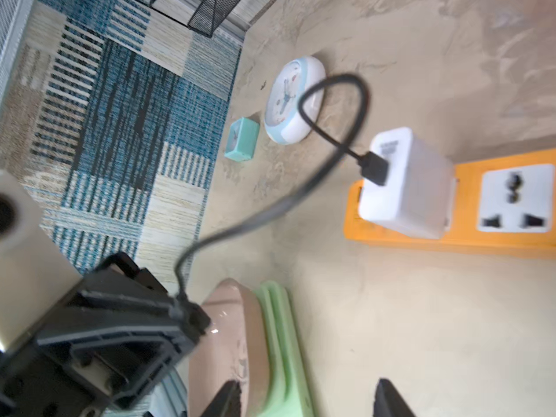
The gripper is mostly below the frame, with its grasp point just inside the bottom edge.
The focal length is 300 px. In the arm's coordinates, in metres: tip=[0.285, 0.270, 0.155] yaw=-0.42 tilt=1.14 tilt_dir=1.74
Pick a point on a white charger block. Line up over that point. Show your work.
White charger block: pixel (410, 206)
Spot straight below the gripper: (491, 386)
Error right in the picture ≈ 0.004 m
Error up in the picture ≈ 0.087 m
Picture right, in the arm's axes = (cos(yaw), sin(yaw)) = (cos(-0.42), sin(-0.42)) = (0.913, -0.408)
Picture up, in the arm's axes = (-sin(yaw), cos(yaw)) = (0.408, 0.913)
Move = error right · picture right + error up · picture up = 0.004 · (0.913, -0.408) + 0.087 · (0.408, 0.913) = (0.039, 0.078) m
Target = tip + move = (0.285, 0.270) + (0.039, 0.078) = (0.324, 0.348) m
Distance to move = √(0.039² + 0.078²) = 0.087 m
Lined up before moving (within 0.02 m)? 0.087 ≥ 0.02, so no
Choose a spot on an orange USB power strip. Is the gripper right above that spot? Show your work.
Orange USB power strip: pixel (524, 199)
Spot straight below the gripper: (491, 386)
Error right in the picture ≈ 0.047 m
Error up in the picture ≈ 0.088 m
Picture right, in the arm's axes = (cos(yaw), sin(yaw)) = (cos(-0.42), sin(-0.42)) = (0.913, -0.408)
Picture up, in the arm's axes = (-sin(yaw), cos(yaw)) = (0.408, 0.913)
Move = error right · picture right + error up · picture up = 0.047 · (0.913, -0.408) + 0.088 · (0.408, 0.913) = (0.079, 0.061) m
Target = tip + move = (0.285, 0.270) + (0.079, 0.061) = (0.364, 0.331) m
Distance to move = √(0.079² + 0.061²) = 0.100 m
Lined up (within 0.02 m)? 0.100 ≥ 0.02, so no
